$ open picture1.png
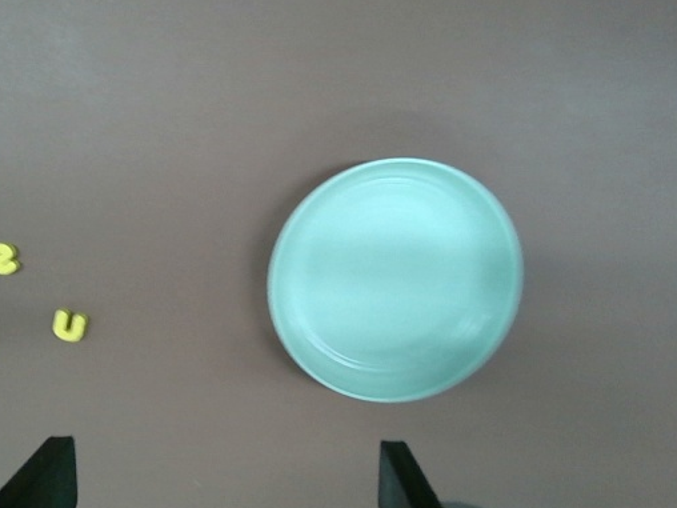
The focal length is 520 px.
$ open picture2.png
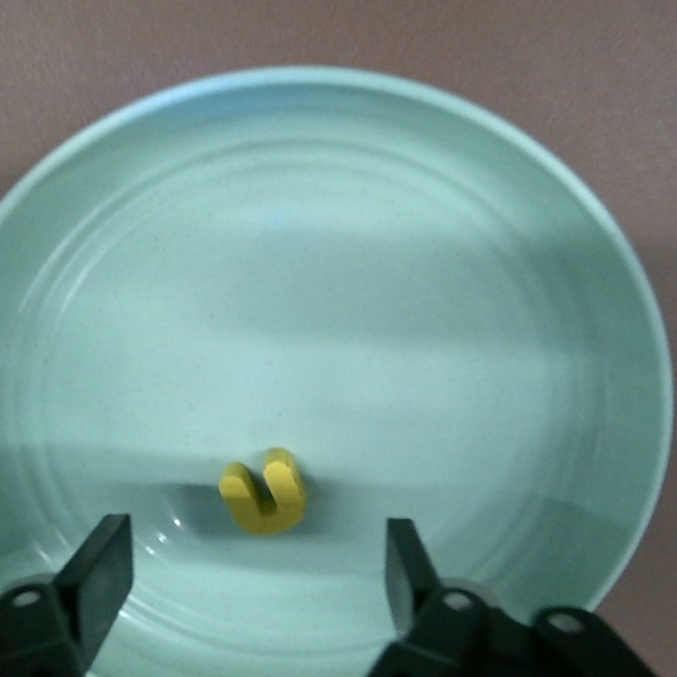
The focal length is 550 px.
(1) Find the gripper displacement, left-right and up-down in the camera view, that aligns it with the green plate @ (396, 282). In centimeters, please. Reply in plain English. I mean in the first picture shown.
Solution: Slide 12.1 cm to the right and 1.4 cm up.
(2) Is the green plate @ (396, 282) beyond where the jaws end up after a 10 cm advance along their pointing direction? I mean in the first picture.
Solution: Yes
